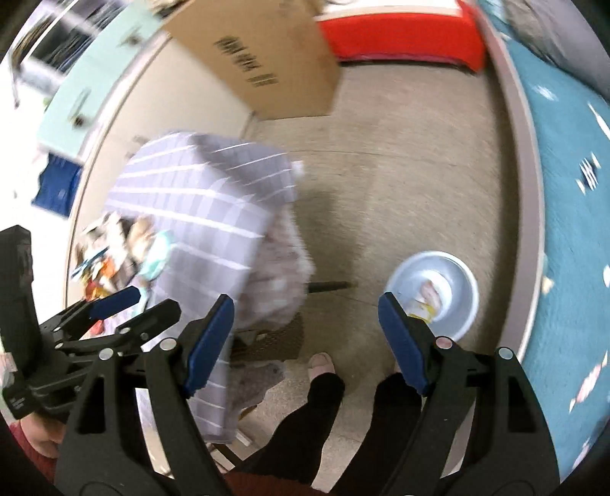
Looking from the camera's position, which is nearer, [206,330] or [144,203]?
[206,330]

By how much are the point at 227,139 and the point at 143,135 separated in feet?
2.15

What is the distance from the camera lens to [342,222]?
0.94 metres

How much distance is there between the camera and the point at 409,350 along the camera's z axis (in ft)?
0.25

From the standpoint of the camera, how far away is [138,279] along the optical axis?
0.29 m

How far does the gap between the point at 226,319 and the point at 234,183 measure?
200 millimetres

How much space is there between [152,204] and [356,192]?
785 mm

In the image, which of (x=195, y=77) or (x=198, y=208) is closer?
(x=198, y=208)

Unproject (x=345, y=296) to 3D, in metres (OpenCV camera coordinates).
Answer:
(0.151, 0.230, 0.870)

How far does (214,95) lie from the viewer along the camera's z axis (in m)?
0.96

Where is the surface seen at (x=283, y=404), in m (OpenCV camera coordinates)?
(-0.106, 0.765, 0.864)

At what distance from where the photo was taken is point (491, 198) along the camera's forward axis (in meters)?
0.70

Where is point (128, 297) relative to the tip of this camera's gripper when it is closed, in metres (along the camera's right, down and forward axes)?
(-0.178, 0.025, 0.049)

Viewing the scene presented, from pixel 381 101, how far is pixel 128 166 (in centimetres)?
109.1

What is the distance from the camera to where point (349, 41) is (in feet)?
2.88

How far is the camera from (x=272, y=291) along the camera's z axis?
27.4 cm

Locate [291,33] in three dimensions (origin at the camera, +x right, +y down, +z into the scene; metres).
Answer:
(-0.059, -0.778, 0.655)

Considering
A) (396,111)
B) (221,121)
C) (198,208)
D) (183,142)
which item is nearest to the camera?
(198,208)

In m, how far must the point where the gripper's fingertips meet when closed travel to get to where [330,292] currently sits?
0.80

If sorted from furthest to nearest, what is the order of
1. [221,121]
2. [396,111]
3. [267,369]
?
[221,121], [396,111], [267,369]

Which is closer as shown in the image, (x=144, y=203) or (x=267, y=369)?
(x=144, y=203)

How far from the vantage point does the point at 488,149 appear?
0.73m

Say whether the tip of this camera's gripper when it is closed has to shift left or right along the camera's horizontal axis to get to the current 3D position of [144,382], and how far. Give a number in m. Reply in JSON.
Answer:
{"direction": "left", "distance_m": 0.062}

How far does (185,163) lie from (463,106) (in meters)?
1.16

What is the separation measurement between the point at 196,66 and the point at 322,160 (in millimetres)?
786

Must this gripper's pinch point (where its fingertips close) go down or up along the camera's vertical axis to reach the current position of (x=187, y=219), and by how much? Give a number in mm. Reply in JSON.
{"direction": "up", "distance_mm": 56}

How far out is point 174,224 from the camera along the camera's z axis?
0.27m
